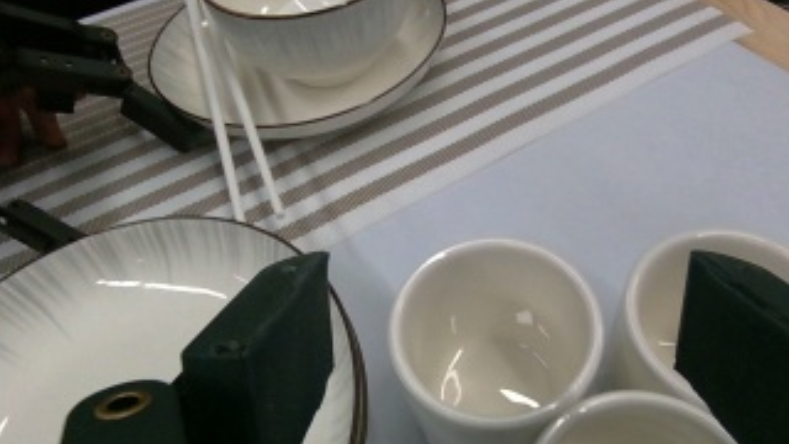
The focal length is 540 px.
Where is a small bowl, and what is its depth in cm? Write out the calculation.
Location: (316, 48)
Opposite edges: (215, 22), (400, 22)
Size in pixels = 400 - 215 = 185 px
Real size: about 9.4 cm
Distance from the camera = focal length * real size / size in pixels = 540 * 9.4 / 185 = 27.4 cm
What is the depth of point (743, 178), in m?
0.273
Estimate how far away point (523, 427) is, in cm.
14.1
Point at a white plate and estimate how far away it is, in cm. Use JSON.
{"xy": [85, 324], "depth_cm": 22.9}
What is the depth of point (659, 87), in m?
0.317
